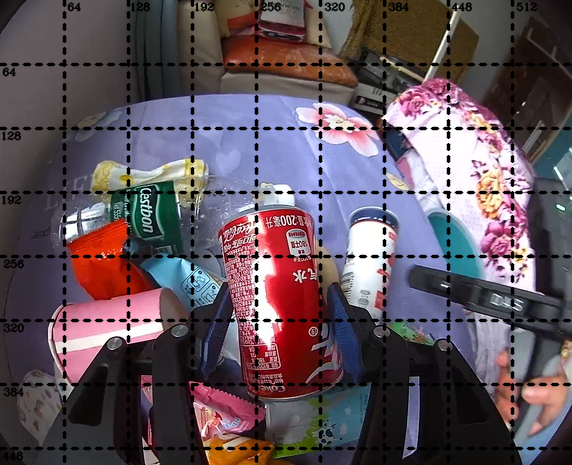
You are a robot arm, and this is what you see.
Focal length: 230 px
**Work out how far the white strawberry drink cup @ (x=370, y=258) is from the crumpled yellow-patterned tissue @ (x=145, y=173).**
236mm

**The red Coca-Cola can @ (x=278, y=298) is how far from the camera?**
100mm

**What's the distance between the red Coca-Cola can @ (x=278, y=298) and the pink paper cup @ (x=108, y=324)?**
94mm

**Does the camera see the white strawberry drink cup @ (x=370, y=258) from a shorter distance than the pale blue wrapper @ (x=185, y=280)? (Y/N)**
N

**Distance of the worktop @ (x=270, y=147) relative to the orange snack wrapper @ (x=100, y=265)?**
257mm

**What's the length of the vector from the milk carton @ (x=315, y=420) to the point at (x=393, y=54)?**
1940mm

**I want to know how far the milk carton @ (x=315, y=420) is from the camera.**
123mm

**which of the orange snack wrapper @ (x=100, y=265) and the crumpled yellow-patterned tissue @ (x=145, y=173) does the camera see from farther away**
the crumpled yellow-patterned tissue

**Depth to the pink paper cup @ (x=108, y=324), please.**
86mm

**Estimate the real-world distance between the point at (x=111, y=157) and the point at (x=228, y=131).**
177mm

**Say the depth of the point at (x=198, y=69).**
695mm

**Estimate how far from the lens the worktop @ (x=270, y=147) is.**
299mm

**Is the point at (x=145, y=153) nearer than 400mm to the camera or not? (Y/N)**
Y

